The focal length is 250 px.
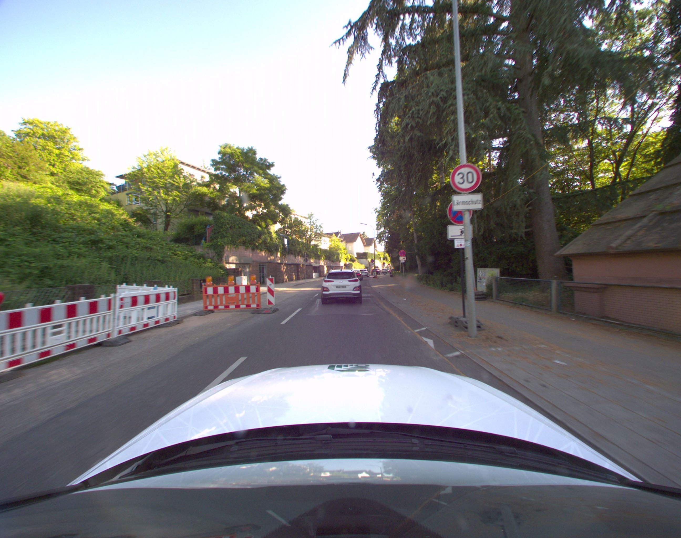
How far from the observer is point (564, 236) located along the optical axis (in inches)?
458

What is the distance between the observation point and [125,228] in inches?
759

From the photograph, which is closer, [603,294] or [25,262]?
[603,294]

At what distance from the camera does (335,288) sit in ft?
35.0

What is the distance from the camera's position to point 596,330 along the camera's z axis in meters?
5.07

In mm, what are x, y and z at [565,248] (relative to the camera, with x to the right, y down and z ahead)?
(6336, -526, 7340)

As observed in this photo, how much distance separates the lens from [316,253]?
161 ft

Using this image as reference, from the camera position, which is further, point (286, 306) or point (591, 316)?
point (286, 306)

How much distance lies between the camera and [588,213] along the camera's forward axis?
11861 millimetres

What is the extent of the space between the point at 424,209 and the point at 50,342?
15.4 meters

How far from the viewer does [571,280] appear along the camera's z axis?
6.23 m

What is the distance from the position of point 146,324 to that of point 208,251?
49.5 ft

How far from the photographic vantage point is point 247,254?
77.5 feet

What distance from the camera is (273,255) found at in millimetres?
28813

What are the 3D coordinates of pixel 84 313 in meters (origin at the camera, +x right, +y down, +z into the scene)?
(-5.18, 0.90, 5.07)

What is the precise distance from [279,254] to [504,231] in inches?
986

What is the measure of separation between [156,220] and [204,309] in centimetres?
2222

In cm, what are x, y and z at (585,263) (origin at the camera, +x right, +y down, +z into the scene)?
(649, -12, 688)

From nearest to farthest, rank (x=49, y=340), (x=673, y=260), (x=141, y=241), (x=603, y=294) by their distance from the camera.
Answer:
(x=673, y=260)
(x=49, y=340)
(x=603, y=294)
(x=141, y=241)

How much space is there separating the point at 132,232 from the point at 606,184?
2712cm

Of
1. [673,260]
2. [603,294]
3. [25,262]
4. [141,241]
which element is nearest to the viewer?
[673,260]

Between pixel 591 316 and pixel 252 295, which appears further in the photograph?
pixel 252 295

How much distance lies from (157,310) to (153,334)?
848 mm
